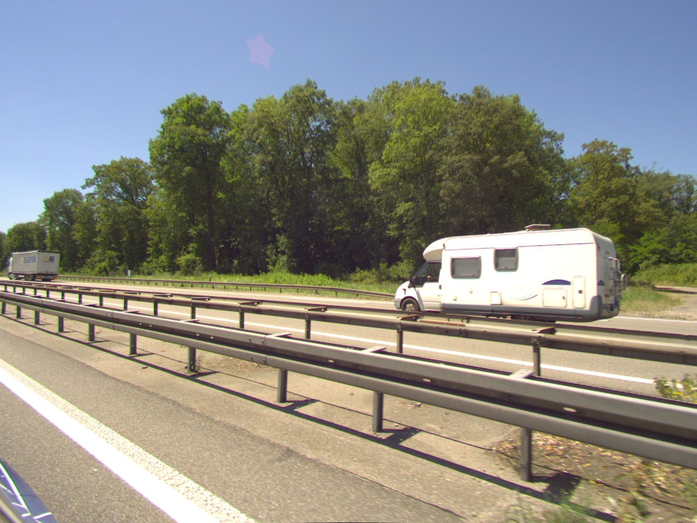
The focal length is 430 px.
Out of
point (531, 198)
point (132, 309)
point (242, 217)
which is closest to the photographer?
point (132, 309)

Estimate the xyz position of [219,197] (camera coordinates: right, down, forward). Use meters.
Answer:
(-22.97, -10.99, 77.22)

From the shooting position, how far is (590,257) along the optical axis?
35.3 ft

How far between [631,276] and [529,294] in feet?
7.85

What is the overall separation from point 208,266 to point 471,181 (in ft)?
133

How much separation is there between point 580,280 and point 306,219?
45404 mm

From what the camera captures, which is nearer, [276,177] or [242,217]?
[276,177]

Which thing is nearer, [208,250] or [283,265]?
[283,265]

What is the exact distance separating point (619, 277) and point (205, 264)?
59.5 m

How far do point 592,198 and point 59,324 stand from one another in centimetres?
5186

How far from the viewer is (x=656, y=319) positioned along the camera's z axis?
981 cm

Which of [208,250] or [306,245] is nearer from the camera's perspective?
[306,245]

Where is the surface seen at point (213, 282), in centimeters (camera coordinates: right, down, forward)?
(-1464, 222, 4721)

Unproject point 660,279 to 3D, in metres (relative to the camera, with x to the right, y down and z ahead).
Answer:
(7.04, 0.38, 9.76)

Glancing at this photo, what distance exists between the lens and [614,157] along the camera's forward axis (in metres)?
50.3

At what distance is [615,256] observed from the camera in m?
10.4

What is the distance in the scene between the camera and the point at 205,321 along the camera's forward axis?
40.1ft

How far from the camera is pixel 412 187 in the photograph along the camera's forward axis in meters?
41.7

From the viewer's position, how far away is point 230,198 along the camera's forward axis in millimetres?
78448

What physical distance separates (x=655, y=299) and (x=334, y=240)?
52689mm

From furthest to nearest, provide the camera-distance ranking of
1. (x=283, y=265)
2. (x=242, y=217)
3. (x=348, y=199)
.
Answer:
1. (x=242, y=217)
2. (x=283, y=265)
3. (x=348, y=199)

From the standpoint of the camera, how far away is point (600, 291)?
10520 mm

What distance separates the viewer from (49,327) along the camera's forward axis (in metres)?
10.9
